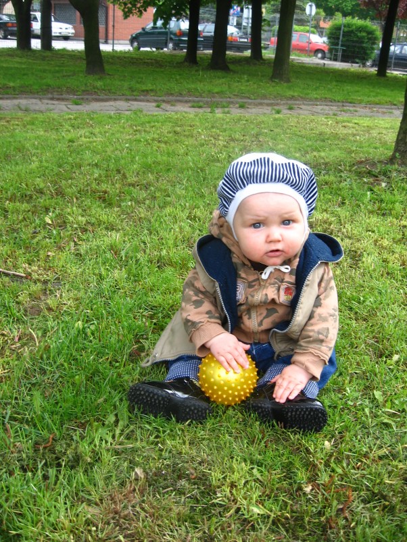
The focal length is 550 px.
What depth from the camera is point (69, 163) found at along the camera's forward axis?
18.4 ft

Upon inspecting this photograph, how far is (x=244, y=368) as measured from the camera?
7.69 ft

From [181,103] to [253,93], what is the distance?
2609mm

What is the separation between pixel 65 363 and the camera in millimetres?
2596

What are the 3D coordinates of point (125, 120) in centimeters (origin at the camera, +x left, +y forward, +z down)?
(118, 835, -228)

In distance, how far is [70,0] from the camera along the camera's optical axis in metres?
13.7

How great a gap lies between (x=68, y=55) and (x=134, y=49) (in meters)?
7.71

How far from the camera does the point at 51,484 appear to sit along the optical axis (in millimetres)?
1931

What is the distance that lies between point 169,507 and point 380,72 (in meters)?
23.2

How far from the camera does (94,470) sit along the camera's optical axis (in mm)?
1992

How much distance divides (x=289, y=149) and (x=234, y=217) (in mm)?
4601

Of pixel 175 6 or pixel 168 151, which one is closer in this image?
pixel 168 151

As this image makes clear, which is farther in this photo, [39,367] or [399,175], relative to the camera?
[399,175]

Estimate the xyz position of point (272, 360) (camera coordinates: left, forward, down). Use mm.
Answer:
(-321, 2557, 415)

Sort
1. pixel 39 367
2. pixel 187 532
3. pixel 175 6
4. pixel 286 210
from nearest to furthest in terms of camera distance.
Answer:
pixel 187 532 < pixel 286 210 < pixel 39 367 < pixel 175 6

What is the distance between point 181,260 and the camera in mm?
3674

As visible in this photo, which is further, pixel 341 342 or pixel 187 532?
pixel 341 342

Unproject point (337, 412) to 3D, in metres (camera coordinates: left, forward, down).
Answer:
(-0.57, 2.35, 0.60)

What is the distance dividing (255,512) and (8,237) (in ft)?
9.23

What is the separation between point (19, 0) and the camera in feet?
76.8

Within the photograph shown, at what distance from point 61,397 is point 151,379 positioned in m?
0.43

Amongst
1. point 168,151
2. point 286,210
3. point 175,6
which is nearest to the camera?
point 286,210

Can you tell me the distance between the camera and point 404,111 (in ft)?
18.5
